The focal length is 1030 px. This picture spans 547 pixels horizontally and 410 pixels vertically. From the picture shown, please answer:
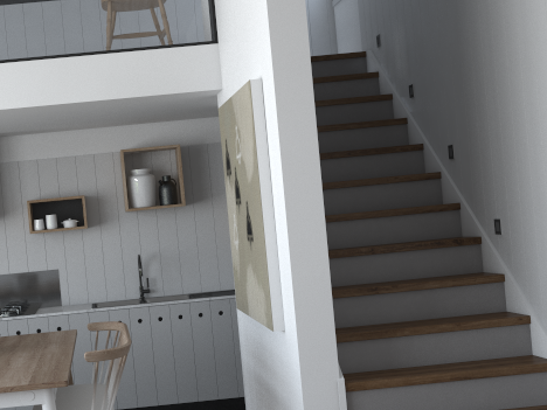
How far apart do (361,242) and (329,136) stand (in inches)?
41.7

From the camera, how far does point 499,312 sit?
5465mm

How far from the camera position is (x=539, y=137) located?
498 cm

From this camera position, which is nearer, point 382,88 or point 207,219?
point 382,88

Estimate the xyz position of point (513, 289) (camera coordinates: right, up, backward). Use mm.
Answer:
(1186, -423, -5377)

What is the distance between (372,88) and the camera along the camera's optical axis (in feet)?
24.2

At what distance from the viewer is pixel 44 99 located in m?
6.28

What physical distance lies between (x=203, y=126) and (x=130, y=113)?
1.09 meters

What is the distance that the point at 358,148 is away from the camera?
679 cm

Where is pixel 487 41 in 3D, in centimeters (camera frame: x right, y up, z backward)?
(107, 83, -547)

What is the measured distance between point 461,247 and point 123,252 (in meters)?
3.32

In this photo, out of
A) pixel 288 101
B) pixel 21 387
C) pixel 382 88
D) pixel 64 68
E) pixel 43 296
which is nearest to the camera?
pixel 21 387

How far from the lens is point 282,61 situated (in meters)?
4.73

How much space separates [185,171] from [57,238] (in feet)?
3.81

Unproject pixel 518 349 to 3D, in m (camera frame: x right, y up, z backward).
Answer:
(1.17, -0.70, -5.21)

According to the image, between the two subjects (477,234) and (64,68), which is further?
(64,68)

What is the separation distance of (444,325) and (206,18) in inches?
101

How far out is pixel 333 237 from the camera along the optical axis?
5.91 m

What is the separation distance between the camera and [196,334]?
7746 millimetres

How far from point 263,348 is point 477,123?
1666 mm

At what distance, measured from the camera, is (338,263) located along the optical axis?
5.63 metres

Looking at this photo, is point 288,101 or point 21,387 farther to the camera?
point 288,101

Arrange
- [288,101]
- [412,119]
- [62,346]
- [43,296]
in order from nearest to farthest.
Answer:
1. [288,101]
2. [62,346]
3. [412,119]
4. [43,296]
